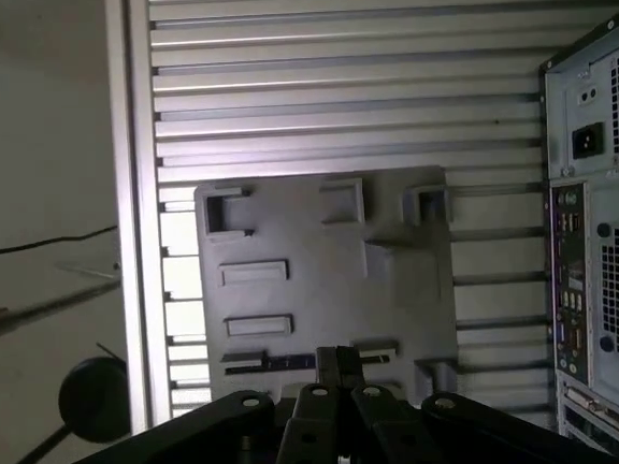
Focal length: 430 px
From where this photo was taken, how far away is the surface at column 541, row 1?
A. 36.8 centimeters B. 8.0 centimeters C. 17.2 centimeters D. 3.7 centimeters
A
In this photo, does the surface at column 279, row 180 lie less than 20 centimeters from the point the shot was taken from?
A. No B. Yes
A
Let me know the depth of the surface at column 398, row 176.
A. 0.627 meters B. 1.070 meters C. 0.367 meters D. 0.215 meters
C
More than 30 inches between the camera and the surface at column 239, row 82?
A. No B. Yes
A
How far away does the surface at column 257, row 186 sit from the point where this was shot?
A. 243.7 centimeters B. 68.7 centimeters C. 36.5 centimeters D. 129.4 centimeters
C
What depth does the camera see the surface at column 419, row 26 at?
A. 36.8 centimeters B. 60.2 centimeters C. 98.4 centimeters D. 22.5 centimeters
A
